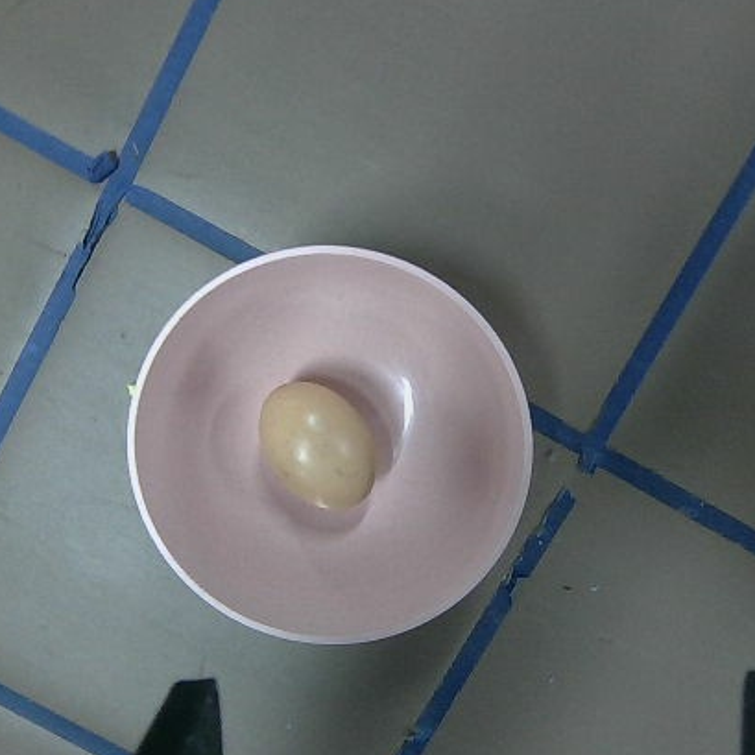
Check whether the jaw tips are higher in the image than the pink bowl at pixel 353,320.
no
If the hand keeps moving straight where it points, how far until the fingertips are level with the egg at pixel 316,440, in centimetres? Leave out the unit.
18.9
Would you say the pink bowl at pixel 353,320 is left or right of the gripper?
left
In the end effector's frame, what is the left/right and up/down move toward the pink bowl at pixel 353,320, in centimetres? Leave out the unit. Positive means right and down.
(-3.8, -6.5)
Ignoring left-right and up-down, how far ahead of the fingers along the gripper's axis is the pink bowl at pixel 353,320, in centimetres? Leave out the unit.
21.3
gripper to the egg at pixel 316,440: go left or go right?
left
